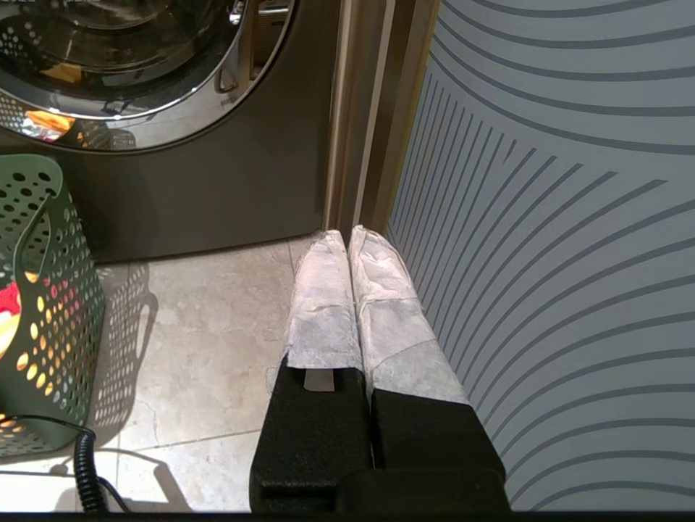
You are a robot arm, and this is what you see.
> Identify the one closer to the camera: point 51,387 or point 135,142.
Point 51,387, it seems.
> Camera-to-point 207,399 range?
30.9 in, roughly.
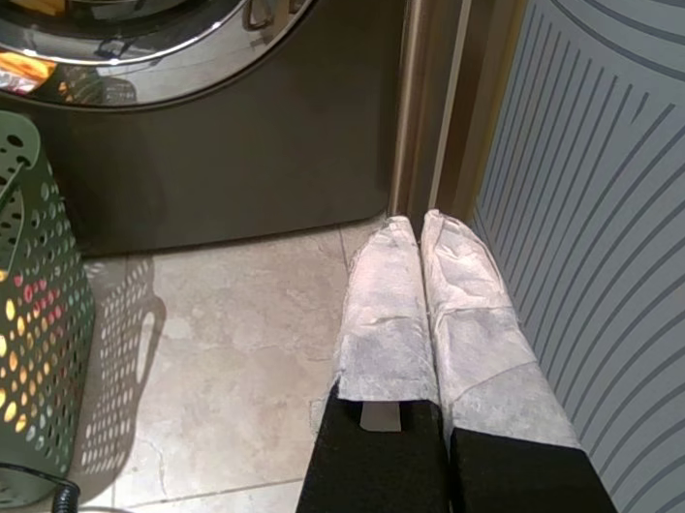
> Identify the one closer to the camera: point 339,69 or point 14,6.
Point 14,6, it seems.
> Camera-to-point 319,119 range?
32.5 in, roughly.
